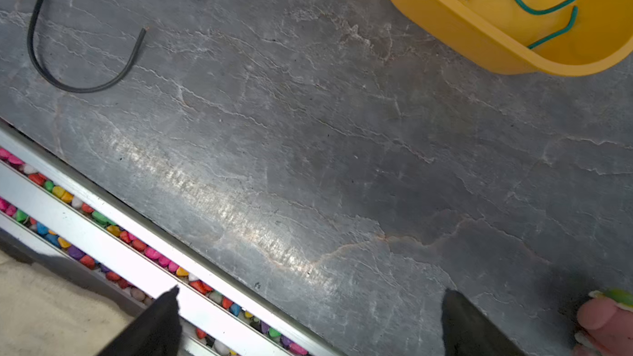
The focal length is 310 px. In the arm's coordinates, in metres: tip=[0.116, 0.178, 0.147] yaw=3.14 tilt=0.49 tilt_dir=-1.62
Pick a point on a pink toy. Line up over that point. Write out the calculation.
Pink toy: at (618, 338)
Where the gripper would land: (302, 208)
Offset right in the picture: about 0.214 m
Offset up in the picture: about -0.080 m
Picture right, in the arm's axes = (cos(yaw), sin(yaw)) = (cos(3.14), sin(3.14)) = (-1.000, 0.002)
Picture up, in the arm's axes = (-sin(yaw), cos(yaw)) = (-0.002, -1.000)
Move = offset right * picture right + offset up * picture up = 0.214 * (-1.000, 0.002) + (-0.080) * (-0.002, -1.000) = (-0.214, 0.080) m
New position = tip + move = (0.116, 0.178) + (-0.214, 0.080) = (-0.098, 0.258) m
Distance to move = sqrt((-0.214)^2 + 0.080^2) = 0.228 m
Lined up already (within 0.02 m)? 0.228 >= 0.02, so no
